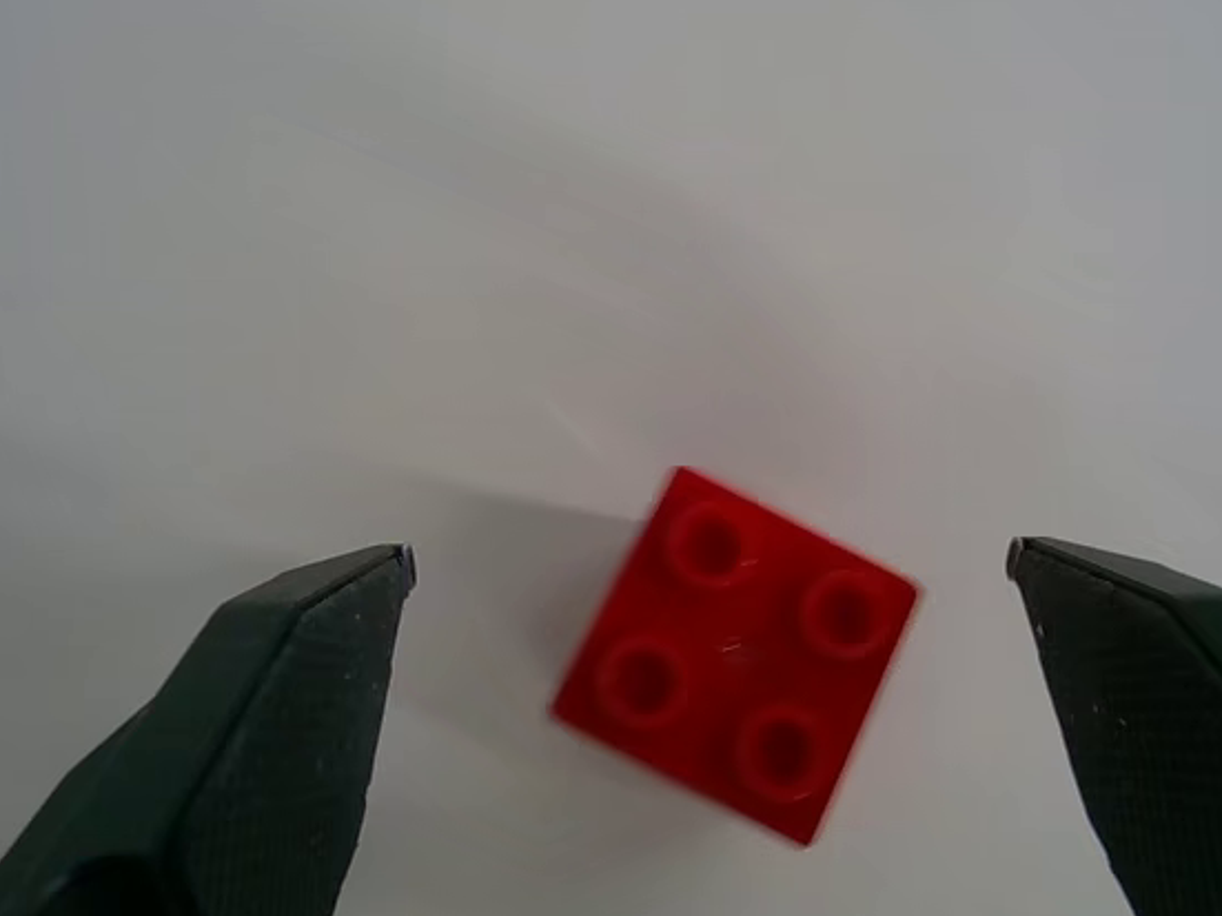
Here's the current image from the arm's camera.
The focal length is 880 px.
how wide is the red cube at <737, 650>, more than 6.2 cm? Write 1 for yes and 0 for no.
0

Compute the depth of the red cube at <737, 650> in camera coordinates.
~10.0 cm

